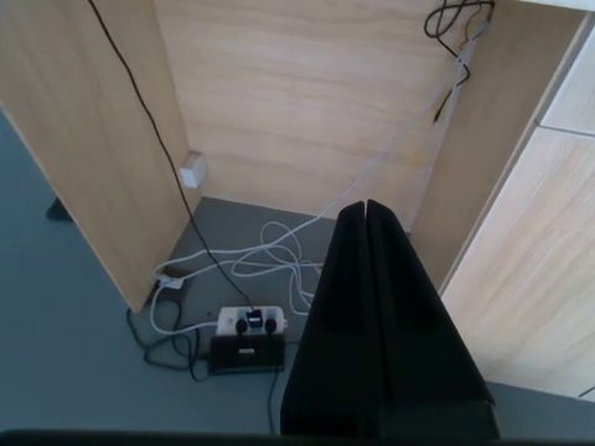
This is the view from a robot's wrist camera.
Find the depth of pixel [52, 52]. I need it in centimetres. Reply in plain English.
Estimated at 73.4 centimetres.
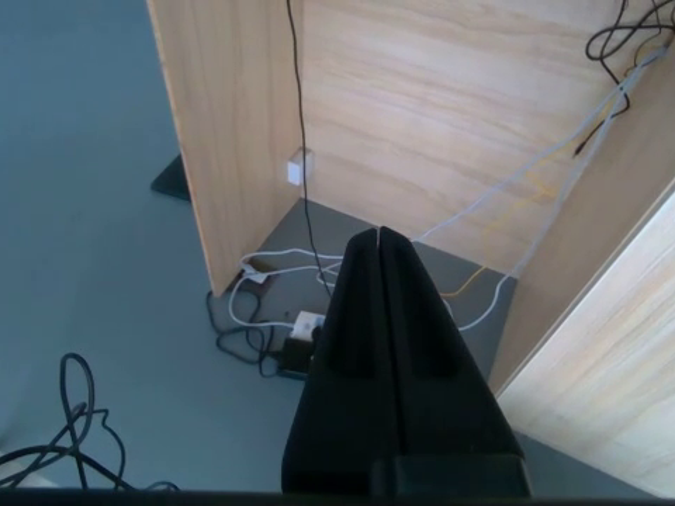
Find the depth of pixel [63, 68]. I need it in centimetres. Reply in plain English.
Estimated at 186.6 centimetres.
